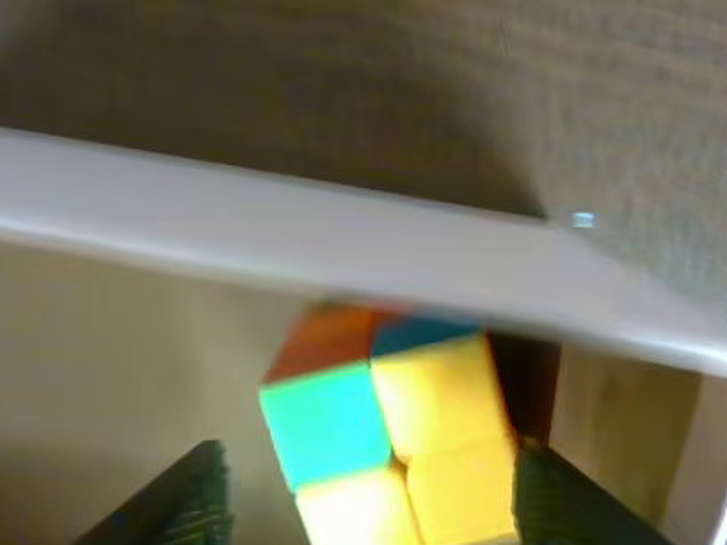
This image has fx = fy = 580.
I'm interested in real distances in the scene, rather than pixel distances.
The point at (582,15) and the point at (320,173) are 8.2 centimeters apart.
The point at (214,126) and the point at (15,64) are 5.9 centimeters apart.
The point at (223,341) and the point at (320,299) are 3.3 centimeters apart.
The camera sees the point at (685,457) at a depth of 7.5 centimeters.
